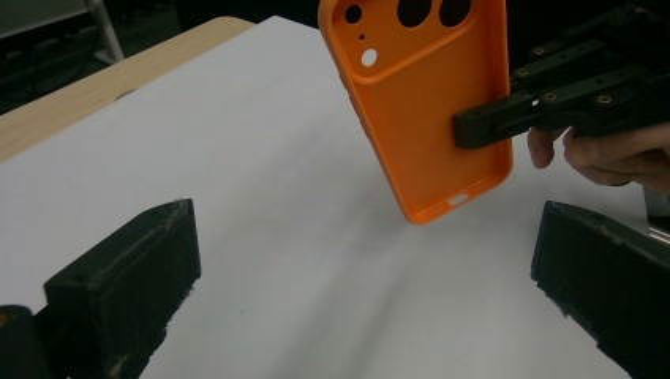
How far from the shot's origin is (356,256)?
9.90 inches

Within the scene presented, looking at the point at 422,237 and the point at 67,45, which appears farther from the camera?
the point at 67,45

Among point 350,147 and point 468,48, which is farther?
point 350,147

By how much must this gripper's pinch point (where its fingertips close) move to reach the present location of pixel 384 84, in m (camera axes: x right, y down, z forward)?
(0.014, -0.057, 0.048)

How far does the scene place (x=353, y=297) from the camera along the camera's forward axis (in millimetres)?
230

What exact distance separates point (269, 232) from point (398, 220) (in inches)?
4.06

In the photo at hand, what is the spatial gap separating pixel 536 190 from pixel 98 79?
1.609ft

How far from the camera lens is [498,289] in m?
0.245

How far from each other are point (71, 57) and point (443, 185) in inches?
77.79

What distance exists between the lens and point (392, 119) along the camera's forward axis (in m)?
0.175

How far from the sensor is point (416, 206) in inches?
8.66

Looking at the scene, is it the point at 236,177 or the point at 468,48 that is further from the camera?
the point at 236,177

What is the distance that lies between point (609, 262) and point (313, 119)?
30.7 centimetres

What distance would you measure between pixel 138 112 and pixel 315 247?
0.748 feet

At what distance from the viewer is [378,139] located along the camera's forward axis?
0.178 metres

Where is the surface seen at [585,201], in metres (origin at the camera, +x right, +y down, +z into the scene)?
(0.229, 0.011, 0.311)

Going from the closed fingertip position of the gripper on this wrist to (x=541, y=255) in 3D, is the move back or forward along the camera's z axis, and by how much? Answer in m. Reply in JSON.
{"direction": "back", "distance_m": 0.030}

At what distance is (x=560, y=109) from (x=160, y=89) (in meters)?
0.361

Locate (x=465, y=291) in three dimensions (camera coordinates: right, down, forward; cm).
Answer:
(9.2, 7.2, 24.2)

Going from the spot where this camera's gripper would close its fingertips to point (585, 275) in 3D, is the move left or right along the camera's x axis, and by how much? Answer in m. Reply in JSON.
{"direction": "right", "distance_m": 0.044}

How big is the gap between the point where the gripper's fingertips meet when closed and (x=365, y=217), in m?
0.164

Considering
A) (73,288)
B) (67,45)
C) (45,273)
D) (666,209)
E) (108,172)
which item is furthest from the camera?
(67,45)

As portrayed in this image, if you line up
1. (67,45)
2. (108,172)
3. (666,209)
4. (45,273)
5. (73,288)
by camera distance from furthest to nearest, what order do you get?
(67,45), (666,209), (108,172), (45,273), (73,288)

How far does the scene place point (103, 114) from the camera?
1.075 ft

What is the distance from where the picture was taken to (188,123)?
330 mm

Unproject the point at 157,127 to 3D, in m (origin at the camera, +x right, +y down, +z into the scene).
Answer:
(-0.168, -0.059, 0.323)

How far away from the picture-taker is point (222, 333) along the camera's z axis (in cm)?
20.6
